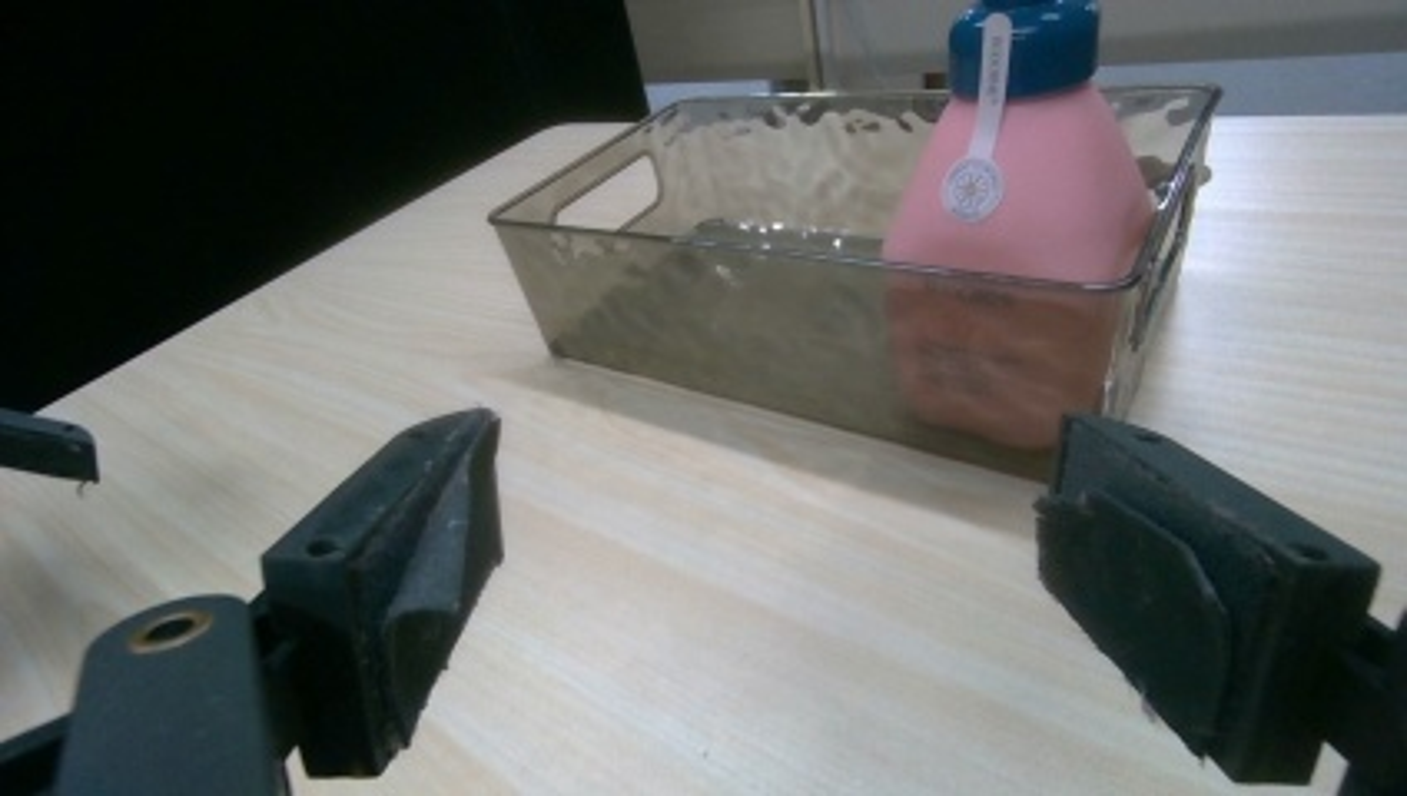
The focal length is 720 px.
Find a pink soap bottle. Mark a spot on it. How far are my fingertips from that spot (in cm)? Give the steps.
Where the fingertips would meet: at (759, 453), depth ≈ 11.2 cm
Pink soap bottle: at (1027, 203), depth ≈ 19.3 cm
Ahead = object depth − fingertip depth = 19.3 − 11.2 = 8.1 cm
Right of the fingertips ≈ 7.9 cm
Down from the fingertips ≈ -6.1 cm
Straight-line distance = √(ahead² + right² + down²) = √(8.1² + 7.9² + (-6.1)²) = 12.9 cm
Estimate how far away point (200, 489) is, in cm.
34.5
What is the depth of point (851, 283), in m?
0.224
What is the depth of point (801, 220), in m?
0.412
